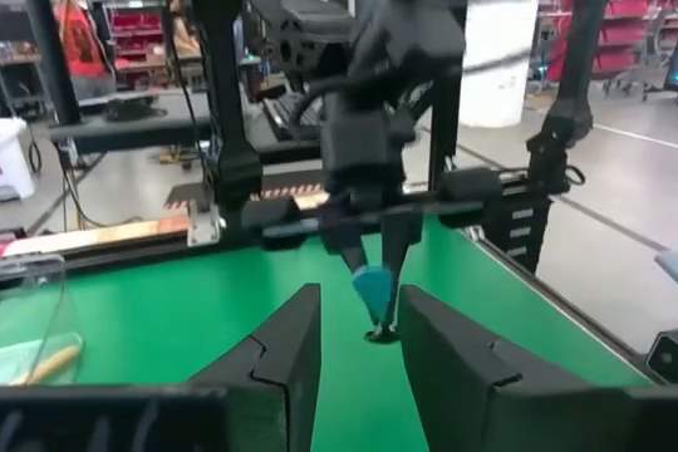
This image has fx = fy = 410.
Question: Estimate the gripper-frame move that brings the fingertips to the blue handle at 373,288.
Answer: 2.4 centimetres to the right; 8.0 centimetres down; 15.6 centimetres forward

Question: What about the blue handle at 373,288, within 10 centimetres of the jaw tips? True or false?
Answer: false

